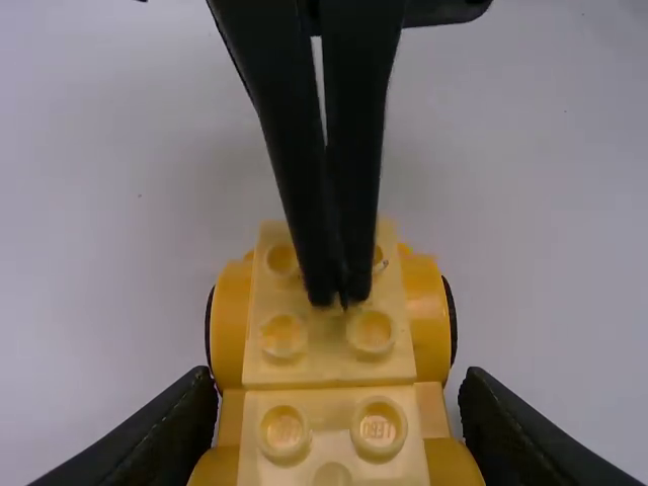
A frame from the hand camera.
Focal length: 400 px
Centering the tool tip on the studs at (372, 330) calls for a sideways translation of 0.7 centimetres to the right.
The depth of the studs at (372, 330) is 7.8 centimetres.
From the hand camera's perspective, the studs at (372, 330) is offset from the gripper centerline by 2.3 centimetres up.
